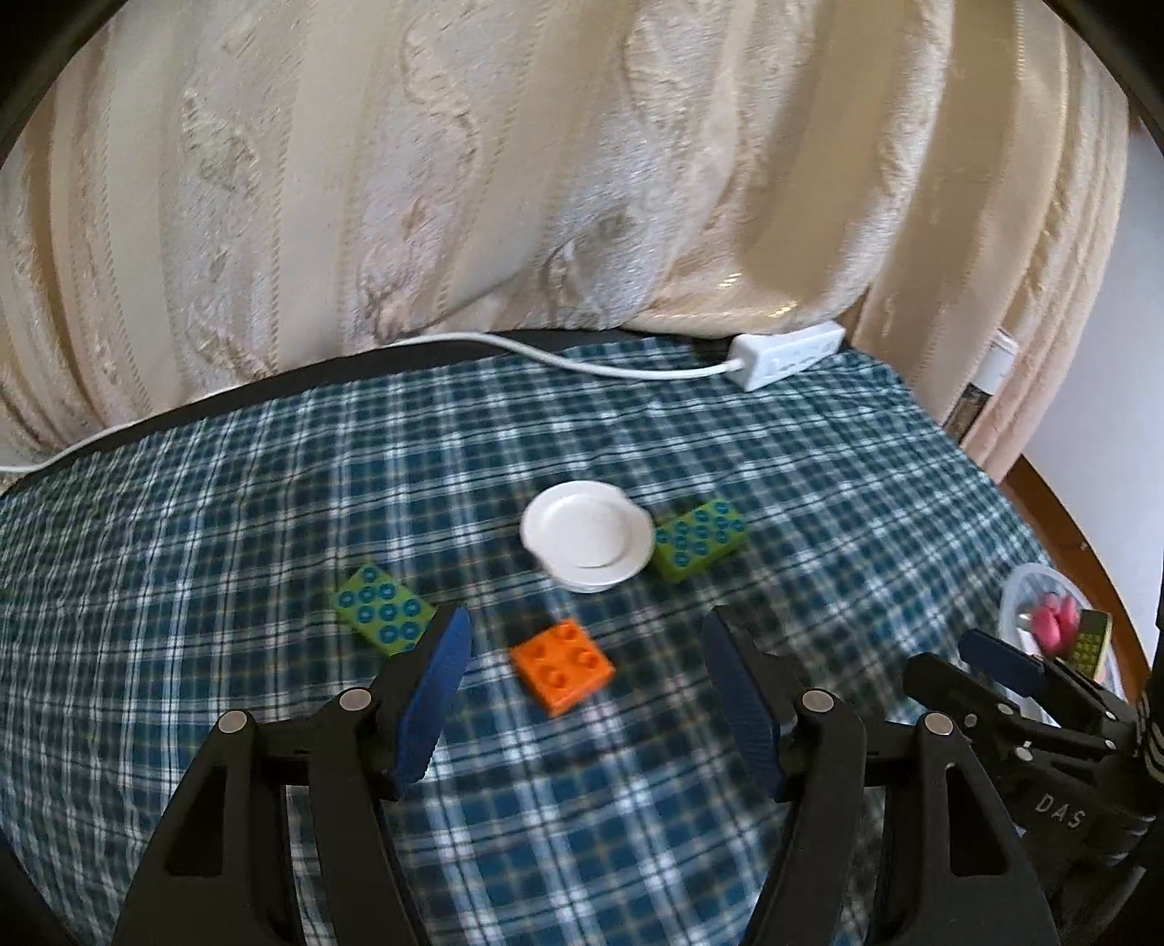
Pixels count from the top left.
From the camera's viewpoint, the closer of the small green brick at (689, 543) and the blue plaid cloth is the blue plaid cloth.
For the small green brick at (689, 543), the width is 0.03 m.
A straight line from the small green brick at (689, 543) to the blue plaid cloth at (608, 835) would be 0.15 m long.
